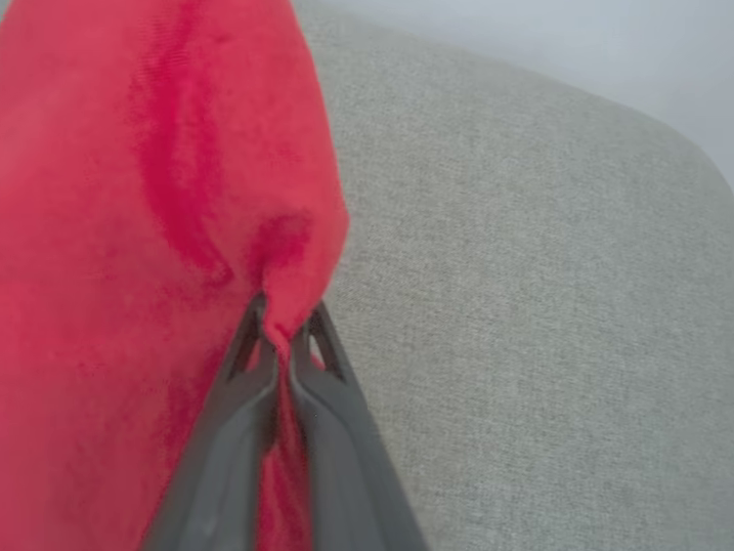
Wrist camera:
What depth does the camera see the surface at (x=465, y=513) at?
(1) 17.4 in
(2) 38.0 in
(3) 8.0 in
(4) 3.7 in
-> 3
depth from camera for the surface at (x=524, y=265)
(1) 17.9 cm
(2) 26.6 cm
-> 2
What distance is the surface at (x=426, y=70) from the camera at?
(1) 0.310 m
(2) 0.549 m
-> 1
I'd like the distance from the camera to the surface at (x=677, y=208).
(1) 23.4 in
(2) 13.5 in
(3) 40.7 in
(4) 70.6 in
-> 2
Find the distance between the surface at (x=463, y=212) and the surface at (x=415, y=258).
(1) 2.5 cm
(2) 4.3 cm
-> 2
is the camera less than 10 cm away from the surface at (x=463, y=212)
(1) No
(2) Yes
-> 1
